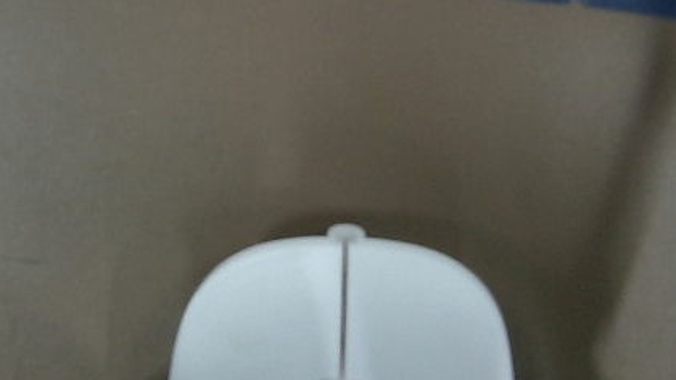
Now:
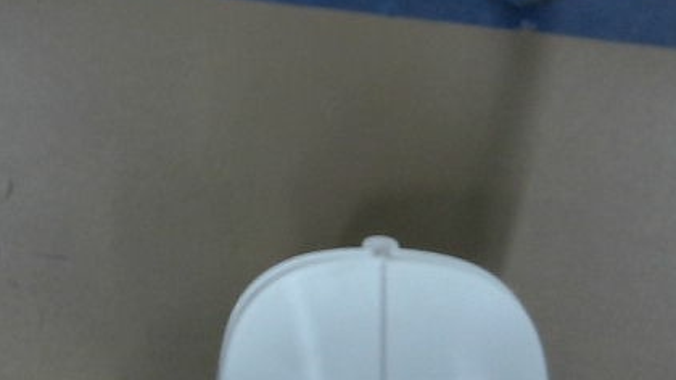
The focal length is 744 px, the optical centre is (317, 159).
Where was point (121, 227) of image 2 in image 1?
[103, 229]
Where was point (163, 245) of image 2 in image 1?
[150, 249]
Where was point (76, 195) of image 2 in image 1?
[51, 192]
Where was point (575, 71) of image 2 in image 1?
[631, 54]
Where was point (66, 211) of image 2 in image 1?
[40, 210]
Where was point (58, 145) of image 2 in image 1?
[30, 134]
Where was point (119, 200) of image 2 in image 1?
[100, 198]
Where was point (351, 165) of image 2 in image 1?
[367, 160]
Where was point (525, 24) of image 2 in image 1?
out of view
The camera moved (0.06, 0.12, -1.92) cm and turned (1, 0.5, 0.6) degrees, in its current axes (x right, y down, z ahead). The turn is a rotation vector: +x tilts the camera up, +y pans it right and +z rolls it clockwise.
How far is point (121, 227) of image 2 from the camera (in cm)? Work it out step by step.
Match in image 1: (103, 229)
Lens distortion: small
With the camera's turn undone = (103, 229) rotated by (-1, -0.5, -0.6) degrees = (96, 245)
Disparity in x = 96 - 121 = -25 px
Pixels from centre = 96 - 317 = -221 px
Depth = (focal length * move right - pixels from centre * move ahead) / disparity = (744 * 0.06 - (-221) * (-1.92)) / (-25) = (44.64 - 424.32) / (-25) = -379.68 / (-25) = 15.2 cm
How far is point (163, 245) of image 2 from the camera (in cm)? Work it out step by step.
Match in image 1: (150, 249)
Lens distortion: small
With the camera's turn undone = (150, 249) rotated by (-1, -0.5, -0.6) degrees = (144, 264)
Disparity in x = 144 - 163 = -19 px
Pixels from centre = 144 - 317 = -173 px
Depth = (focal length * move right - pixels from centre * move ahead) / disparity = (744 * 0.06 - (-173) * (-1.92)) / (-19) = (44.64 - 332.16) / (-19) = -287.52 / (-19) = 15.1 cm
